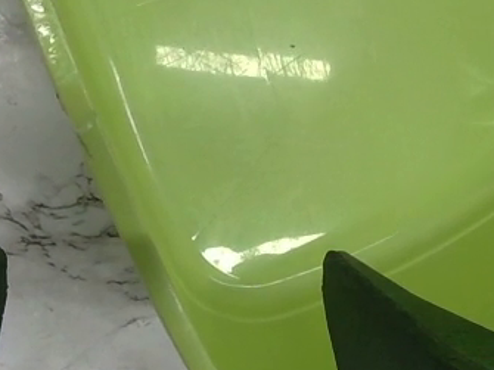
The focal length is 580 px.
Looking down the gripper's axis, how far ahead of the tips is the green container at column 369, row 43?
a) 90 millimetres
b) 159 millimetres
b
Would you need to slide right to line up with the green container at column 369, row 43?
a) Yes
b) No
a
